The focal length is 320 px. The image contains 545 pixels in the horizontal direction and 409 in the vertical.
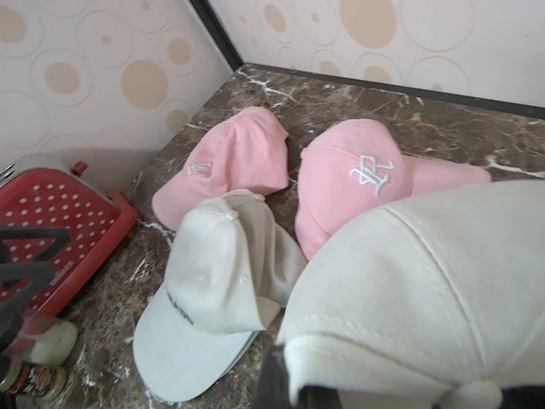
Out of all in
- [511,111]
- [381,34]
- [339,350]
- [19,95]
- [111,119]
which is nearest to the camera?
[339,350]

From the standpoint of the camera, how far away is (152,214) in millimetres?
637

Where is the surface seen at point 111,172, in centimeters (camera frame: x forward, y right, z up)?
(77.8, -37.4, 7.3)

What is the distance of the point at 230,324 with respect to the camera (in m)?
0.34

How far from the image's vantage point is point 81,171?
0.60 meters

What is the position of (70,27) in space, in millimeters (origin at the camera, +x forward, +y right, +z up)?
(631, -391, 325)

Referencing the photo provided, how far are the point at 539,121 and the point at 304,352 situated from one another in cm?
45.2

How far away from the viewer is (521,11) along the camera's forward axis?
335mm

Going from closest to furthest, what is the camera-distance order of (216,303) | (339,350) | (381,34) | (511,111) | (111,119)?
(339,350)
(216,303)
(511,111)
(381,34)
(111,119)

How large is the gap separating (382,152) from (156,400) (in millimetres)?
391

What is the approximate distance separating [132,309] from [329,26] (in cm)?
55.3

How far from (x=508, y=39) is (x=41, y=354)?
0.77m

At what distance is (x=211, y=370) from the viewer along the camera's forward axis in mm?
393

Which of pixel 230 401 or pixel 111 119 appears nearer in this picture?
pixel 230 401

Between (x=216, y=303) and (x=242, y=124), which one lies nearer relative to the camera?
(x=216, y=303)

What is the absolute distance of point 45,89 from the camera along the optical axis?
2.115ft

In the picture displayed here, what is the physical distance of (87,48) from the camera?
66.1 cm

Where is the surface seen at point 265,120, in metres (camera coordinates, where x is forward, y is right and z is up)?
(0.513, -0.009, 0.129)

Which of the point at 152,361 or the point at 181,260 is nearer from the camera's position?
the point at 181,260

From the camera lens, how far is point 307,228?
1.277 ft

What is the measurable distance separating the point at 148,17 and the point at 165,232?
0.46 metres

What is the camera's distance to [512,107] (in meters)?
0.40

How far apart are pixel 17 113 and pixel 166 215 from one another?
36.4cm
